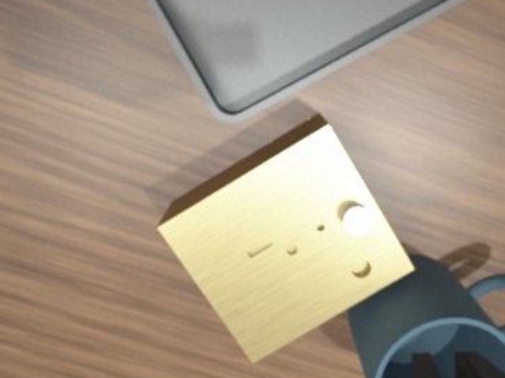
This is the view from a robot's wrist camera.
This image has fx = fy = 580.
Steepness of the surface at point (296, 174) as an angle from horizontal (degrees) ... 0
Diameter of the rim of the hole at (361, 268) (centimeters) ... 1.2
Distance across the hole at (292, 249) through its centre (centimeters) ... 0.6
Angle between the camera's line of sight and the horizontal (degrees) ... 76
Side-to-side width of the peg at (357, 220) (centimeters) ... 1.6
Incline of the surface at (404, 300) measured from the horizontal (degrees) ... 90
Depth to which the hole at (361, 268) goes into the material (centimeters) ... 0.7
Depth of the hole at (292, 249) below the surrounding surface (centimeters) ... 0.4
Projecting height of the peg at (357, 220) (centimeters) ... 1.2
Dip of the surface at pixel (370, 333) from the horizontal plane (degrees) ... 90
